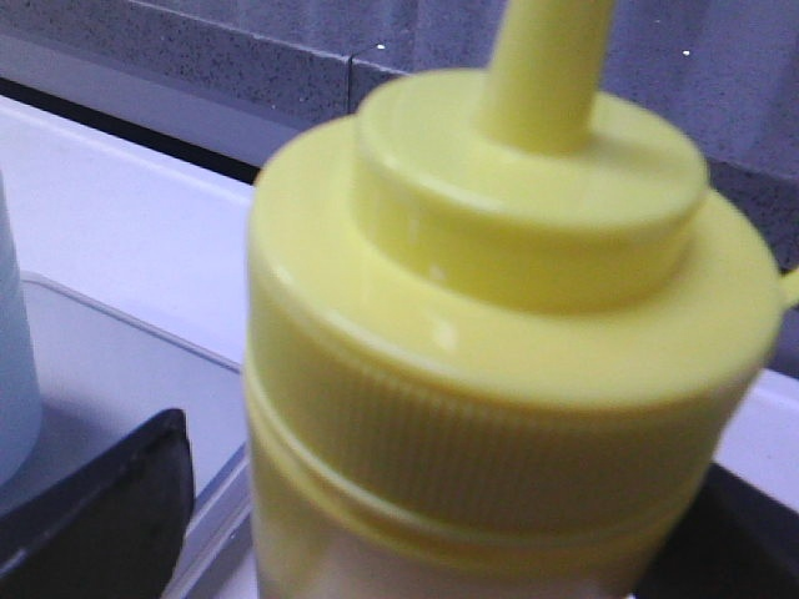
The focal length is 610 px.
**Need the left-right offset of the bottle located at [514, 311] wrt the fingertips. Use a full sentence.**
The side-to-side move that centers the gripper on the bottle located at [514, 311] is 0.3 inches to the right.

